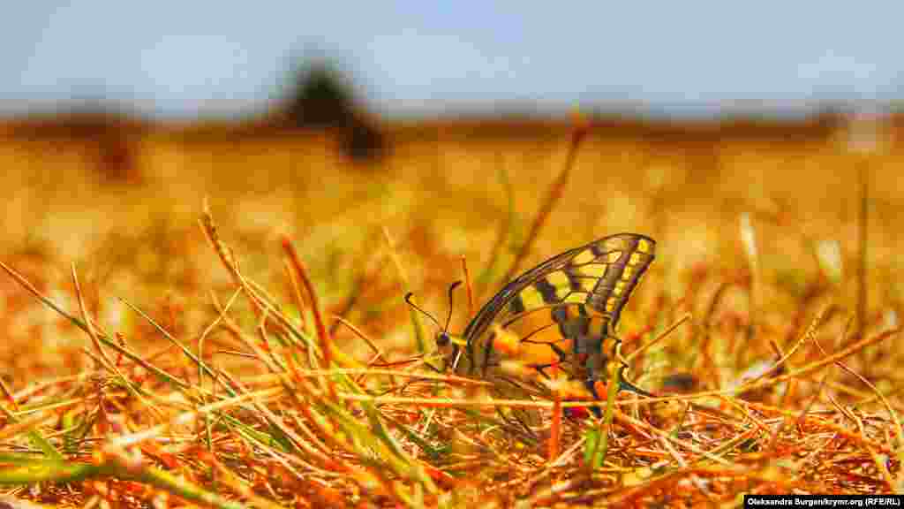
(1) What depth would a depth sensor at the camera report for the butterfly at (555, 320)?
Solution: ~227 mm
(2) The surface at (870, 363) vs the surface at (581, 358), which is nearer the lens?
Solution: The surface at (581, 358)
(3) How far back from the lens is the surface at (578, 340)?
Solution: ~218 mm
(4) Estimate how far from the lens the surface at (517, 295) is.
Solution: ~219 mm
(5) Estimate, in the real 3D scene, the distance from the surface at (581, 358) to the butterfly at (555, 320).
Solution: ~14 mm
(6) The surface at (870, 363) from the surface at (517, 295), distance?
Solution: ~111 mm
